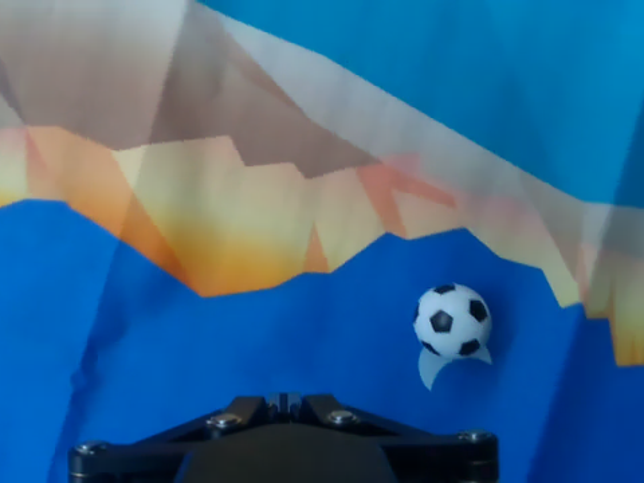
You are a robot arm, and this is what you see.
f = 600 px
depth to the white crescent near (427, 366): 31.3 cm.
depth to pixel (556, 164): 30.8 cm.
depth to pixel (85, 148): 30.0 cm.
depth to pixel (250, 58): 30.0 cm.
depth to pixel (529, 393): 31.5 cm.
